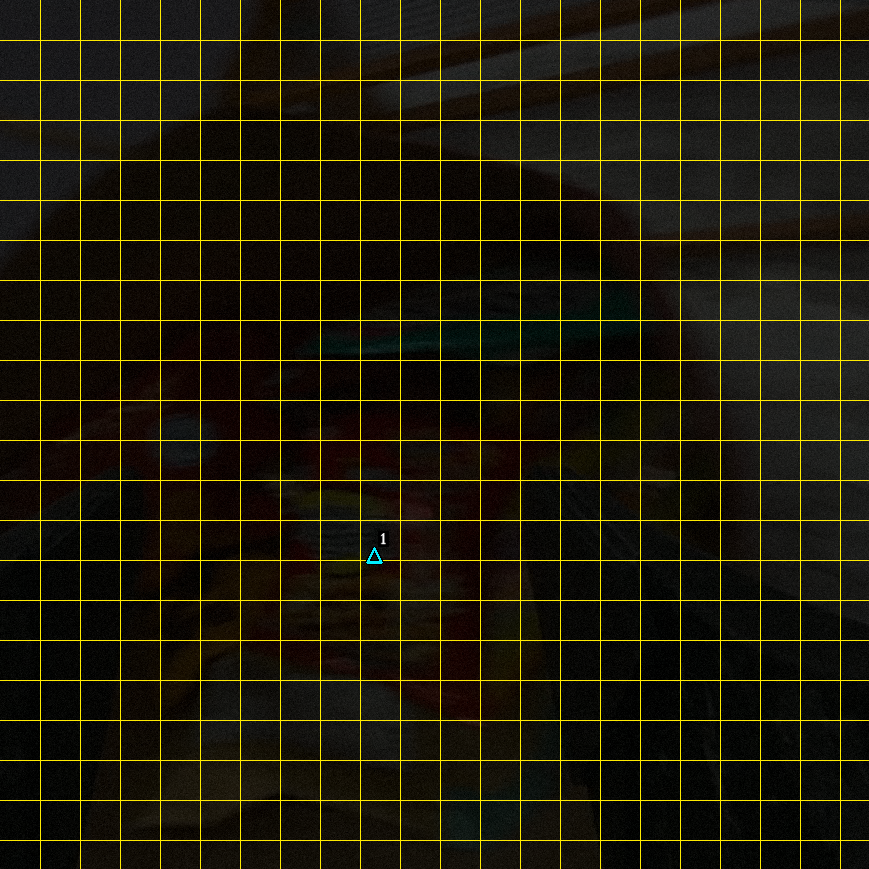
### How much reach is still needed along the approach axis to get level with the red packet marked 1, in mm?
88 millimeters.

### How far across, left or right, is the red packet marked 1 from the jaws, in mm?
9 millimeters right.

